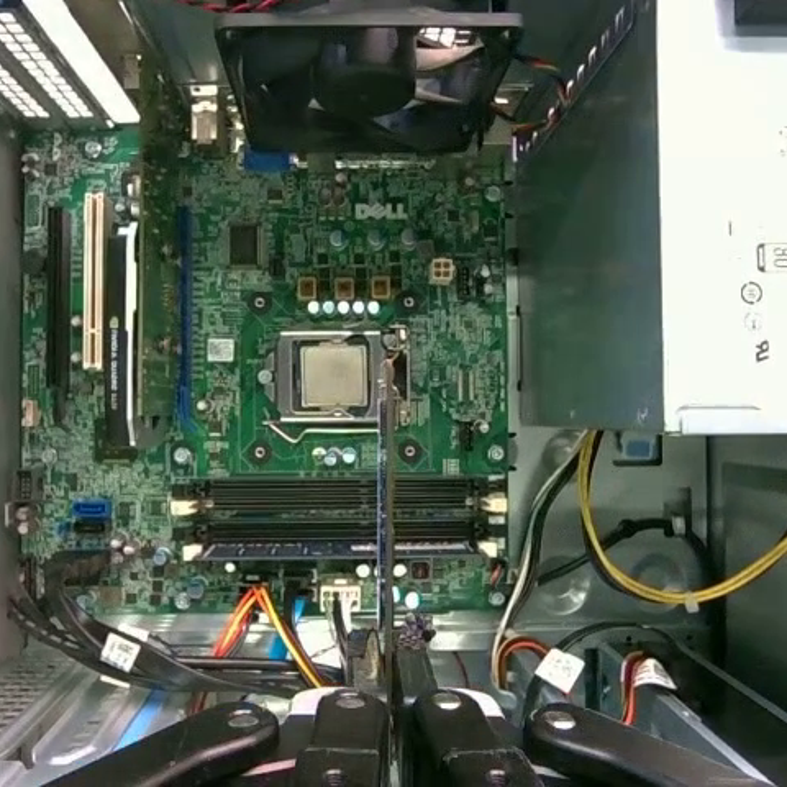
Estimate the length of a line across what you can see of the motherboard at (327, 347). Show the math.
Real span ~ 24.3 cm
Edge pixels: (23, 334), (505, 355)
Span in the image = sqrt((505 - 23)**2 + (355 - 334)**2) = 482 px
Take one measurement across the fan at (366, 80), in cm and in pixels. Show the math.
Real span ~ 9.5 cm
Edge pixels: (229, 78), (500, 83)
Span in the image = sqrt((500 - 229)**2 + (83 - 78)**2) = 271 px
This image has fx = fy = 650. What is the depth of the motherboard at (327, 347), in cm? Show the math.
Distance = focal length * real span / span in the image = 650 * 24.3 / 482 = 32.8 cm
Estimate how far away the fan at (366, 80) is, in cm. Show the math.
Distance = focal length * real span / span in the image = 650 * 9.5 / 271 = 22.8 cm
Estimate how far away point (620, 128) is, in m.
0.22
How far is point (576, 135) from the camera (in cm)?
25.4
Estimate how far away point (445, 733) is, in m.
0.10
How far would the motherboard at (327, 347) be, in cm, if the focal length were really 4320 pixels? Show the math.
Distance = focal length * real span / span in the image = 4320 * 24.3 / 482 = 217.8 cm
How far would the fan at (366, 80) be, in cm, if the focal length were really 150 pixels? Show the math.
Distance = focal length * real span / span in the image = 150 * 9.5 / 271 = 5.3 cm
